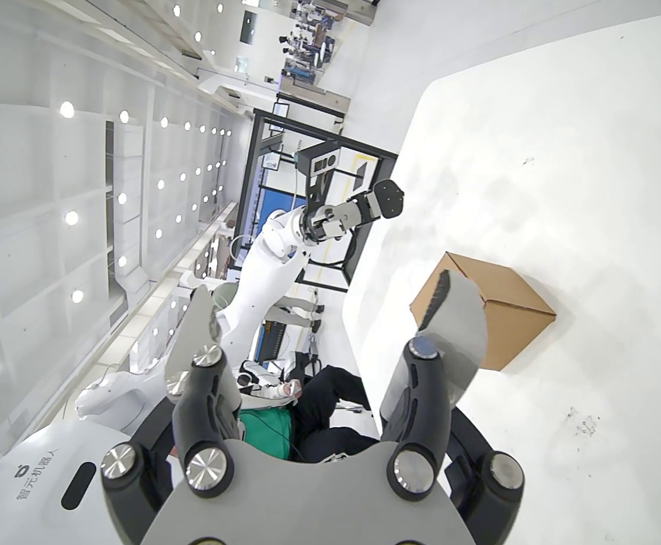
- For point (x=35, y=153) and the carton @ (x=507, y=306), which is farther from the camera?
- point (x=35, y=153)
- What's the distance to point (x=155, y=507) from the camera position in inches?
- around 2.2 in
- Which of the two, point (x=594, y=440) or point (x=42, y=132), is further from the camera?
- point (x=42, y=132)
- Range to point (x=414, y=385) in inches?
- around 2.9 in
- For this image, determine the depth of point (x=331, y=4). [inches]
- around 150.8 in
